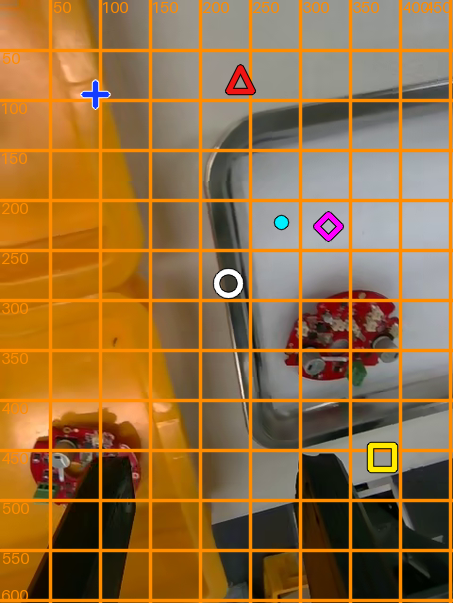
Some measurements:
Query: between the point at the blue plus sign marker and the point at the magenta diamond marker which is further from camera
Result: the point at the magenta diamond marker
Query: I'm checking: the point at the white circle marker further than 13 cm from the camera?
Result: yes
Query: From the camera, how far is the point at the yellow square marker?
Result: 37.5 cm
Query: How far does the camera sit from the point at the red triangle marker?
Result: 22.2 cm
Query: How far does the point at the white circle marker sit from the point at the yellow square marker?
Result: 27.3 cm
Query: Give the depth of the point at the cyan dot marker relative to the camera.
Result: 25.8 cm
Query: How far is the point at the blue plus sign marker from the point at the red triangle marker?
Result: 10.3 cm
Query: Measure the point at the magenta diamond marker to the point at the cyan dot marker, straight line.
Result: 3.6 cm
